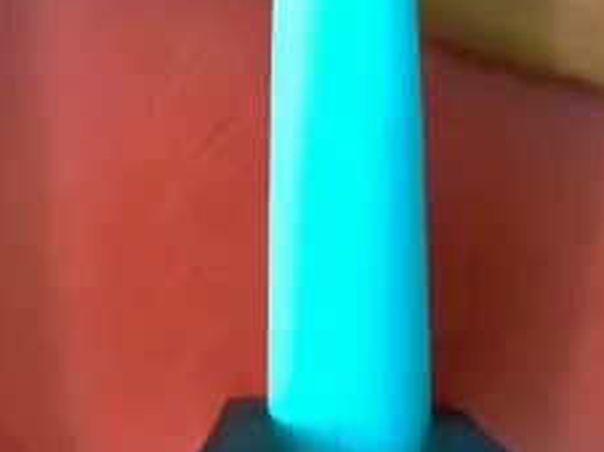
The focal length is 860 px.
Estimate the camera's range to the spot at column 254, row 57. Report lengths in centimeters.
10.2 cm.

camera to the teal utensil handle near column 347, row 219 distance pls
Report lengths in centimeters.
9.1 cm.

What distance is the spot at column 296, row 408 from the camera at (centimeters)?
9.3 cm.

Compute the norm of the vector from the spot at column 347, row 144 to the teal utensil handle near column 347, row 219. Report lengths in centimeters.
0.8 cm.

